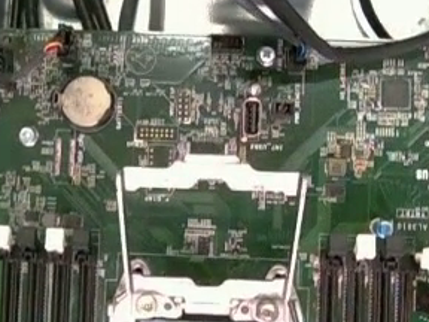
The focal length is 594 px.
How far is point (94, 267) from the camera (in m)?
0.233
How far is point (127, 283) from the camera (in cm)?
22.1
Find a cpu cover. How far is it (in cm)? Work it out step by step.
Position in the image: (210, 167)
Edge pixels: (124, 171), (298, 178)
Span in pixels = √((298 − 124)² + (178 − 171)²) = 174 px
Real span ≈ 6.9 cm
Depth = focal length × real span / span in pixels = 594 × 6.9 / 174 = 23.6 cm
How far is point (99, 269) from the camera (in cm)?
23.4
